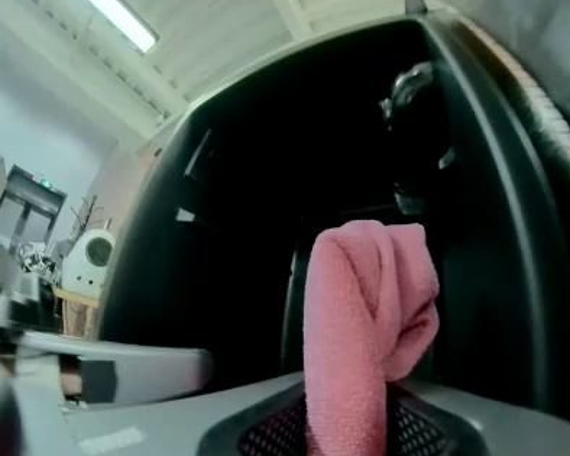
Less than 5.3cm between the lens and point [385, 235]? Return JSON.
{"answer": false}
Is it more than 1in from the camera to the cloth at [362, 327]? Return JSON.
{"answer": true}
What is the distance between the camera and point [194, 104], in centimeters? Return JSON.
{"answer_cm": 32.4}
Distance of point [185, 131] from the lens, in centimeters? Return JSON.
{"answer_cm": 31.1}
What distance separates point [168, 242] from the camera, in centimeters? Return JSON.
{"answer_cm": 27.3}
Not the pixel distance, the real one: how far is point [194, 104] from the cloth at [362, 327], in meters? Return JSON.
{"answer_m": 0.376}
